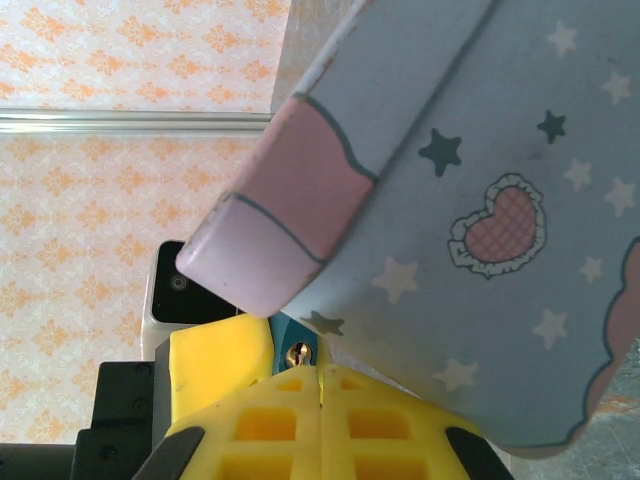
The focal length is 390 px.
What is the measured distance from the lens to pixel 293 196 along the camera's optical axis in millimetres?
62

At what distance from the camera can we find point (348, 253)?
2.59 inches

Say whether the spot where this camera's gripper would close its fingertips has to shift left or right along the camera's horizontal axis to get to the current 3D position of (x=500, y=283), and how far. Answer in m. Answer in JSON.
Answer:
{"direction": "right", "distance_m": 0.031}

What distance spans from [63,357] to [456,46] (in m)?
0.770

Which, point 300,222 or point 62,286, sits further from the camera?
point 62,286

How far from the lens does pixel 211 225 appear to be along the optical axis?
6.3 cm

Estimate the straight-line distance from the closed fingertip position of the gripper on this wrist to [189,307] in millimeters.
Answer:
115

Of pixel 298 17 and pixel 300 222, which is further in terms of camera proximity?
pixel 298 17

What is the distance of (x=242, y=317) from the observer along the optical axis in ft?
0.385

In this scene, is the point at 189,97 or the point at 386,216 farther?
the point at 189,97

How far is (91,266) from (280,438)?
29.23 inches

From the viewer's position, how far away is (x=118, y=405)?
0.149 metres

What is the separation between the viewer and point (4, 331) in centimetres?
63.2

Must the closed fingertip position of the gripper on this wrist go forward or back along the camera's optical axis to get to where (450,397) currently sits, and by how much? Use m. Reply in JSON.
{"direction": "back", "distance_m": 0.020}

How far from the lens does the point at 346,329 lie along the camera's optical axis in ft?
0.234

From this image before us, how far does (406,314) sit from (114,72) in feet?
2.510

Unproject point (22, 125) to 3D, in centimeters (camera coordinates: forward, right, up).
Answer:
(71.9, -56.0, 20.6)

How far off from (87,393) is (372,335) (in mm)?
728

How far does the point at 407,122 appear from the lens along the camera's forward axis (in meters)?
0.062

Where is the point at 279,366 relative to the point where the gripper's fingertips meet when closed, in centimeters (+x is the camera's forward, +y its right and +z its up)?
(1.2, -1.2, 0.0)

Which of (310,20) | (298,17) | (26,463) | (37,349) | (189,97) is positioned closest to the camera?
(26,463)

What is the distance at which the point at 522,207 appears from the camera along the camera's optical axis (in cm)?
6.7

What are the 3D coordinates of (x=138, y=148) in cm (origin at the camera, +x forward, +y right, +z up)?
(77.7, -37.1, 17.6)

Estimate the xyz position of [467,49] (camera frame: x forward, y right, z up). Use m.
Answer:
(0.062, 0.023, 0.030)

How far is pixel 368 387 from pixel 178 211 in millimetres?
746

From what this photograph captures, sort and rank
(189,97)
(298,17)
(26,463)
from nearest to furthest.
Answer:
(26,463) < (298,17) < (189,97)

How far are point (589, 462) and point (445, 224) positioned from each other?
143 mm
